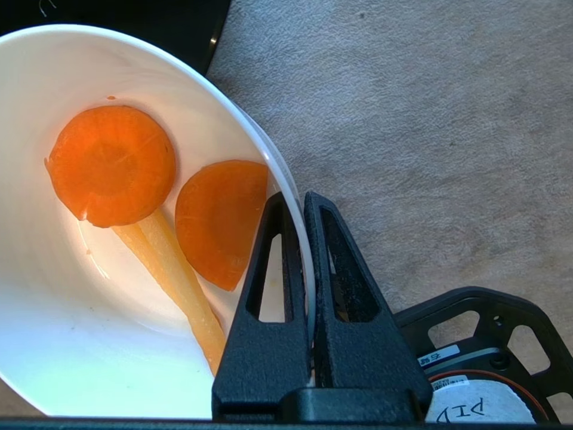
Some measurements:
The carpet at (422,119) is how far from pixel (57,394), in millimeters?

724

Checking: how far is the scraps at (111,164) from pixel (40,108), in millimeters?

27

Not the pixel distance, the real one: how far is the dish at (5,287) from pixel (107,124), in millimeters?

67

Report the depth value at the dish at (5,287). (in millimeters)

129

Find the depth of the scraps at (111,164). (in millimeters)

130

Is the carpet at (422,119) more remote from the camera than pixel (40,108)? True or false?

true

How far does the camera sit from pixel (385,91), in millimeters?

715

